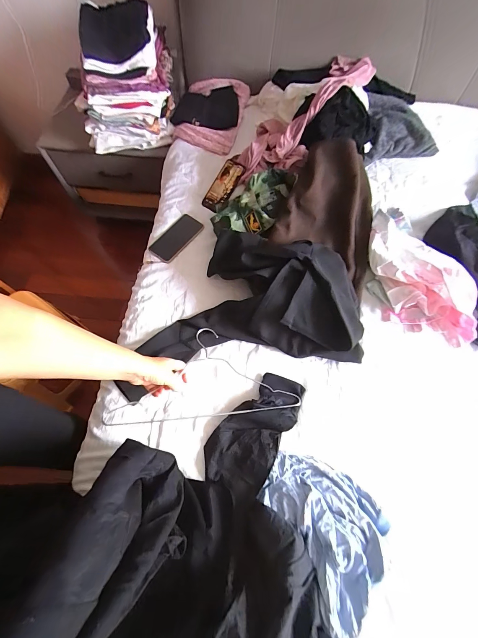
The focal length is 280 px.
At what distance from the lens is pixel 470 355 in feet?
2.205

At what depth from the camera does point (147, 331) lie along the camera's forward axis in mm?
691

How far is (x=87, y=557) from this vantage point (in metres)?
0.280

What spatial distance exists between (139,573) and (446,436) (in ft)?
2.081

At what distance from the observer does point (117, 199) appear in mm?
1220

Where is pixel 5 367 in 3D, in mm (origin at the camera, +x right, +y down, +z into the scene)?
(-244, 51, 291)

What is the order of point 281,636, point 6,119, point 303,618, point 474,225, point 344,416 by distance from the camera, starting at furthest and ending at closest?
point 6,119
point 474,225
point 344,416
point 303,618
point 281,636

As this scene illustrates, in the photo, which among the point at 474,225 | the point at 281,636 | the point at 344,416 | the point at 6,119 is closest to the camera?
the point at 281,636

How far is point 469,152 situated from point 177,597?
1427mm

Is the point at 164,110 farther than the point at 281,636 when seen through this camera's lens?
Yes

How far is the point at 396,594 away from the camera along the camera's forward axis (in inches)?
19.80

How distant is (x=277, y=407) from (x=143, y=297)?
0.437 meters

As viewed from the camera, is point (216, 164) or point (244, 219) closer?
point (244, 219)

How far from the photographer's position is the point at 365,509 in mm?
532

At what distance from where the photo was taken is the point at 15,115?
3.886 feet

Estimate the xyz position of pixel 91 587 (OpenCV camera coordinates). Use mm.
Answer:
(-146, 265, 275)

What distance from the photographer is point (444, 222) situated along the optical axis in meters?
0.804

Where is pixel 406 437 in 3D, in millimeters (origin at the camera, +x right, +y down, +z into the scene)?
(372, 264, 620)

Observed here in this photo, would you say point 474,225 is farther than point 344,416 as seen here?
Yes

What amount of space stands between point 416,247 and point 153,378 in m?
0.741

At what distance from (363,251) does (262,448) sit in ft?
1.911

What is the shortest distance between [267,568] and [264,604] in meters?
0.042

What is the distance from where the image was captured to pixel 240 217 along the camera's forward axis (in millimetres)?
771
